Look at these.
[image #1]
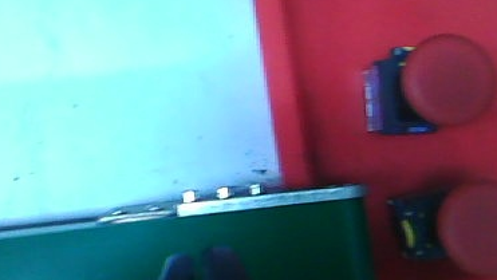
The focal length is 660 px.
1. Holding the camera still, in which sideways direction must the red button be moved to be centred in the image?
left
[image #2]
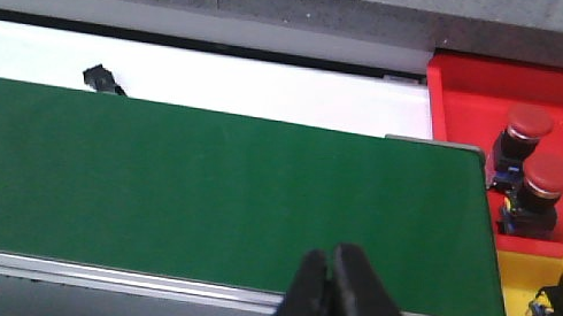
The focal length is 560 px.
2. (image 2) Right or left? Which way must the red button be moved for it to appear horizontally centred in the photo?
left
